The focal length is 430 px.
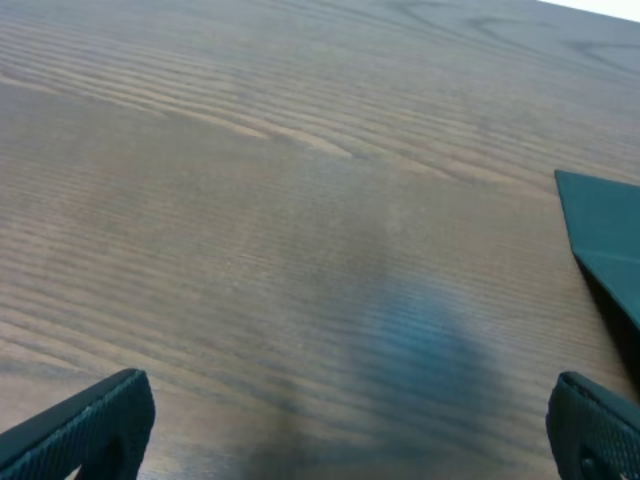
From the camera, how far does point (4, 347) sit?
20.8cm

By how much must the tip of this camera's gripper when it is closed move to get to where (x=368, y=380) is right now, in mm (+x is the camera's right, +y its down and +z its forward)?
(19, 35, 114)

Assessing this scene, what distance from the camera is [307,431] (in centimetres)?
19.4

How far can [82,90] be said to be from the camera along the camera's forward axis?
325 mm

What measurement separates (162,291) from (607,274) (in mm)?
260

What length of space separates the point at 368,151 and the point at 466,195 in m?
0.075

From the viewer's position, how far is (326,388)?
206mm

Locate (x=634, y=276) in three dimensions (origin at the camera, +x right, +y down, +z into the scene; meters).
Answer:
(0.195, 0.023, 0.255)

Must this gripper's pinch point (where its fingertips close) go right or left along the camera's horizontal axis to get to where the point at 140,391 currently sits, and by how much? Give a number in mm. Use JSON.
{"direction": "left", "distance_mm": 43}

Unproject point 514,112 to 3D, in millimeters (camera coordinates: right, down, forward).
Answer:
(164, -108, 355)

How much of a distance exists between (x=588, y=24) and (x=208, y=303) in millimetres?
521

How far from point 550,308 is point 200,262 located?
0.656 feet

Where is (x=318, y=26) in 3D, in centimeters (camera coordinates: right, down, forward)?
(-0.2, -20.4, 41.3)

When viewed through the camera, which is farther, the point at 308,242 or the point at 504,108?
the point at 504,108

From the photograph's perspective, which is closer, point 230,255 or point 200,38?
point 230,255

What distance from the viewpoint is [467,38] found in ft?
1.396

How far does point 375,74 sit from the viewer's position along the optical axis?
14.60 inches

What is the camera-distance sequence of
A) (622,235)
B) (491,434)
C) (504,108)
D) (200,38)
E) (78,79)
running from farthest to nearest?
(200,38) → (504,108) → (78,79) → (622,235) → (491,434)

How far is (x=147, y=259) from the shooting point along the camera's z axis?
0.794ft

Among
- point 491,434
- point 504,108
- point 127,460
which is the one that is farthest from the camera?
point 504,108

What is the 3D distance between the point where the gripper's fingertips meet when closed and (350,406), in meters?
0.115

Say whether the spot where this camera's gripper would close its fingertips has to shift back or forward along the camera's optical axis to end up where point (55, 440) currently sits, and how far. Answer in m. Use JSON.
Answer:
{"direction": "back", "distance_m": 0.026}

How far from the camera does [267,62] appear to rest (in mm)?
367

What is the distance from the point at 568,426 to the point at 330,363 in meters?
0.139

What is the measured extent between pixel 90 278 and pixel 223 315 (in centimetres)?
7.3

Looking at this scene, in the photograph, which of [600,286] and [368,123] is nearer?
[600,286]

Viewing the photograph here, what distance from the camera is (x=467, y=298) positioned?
241 millimetres
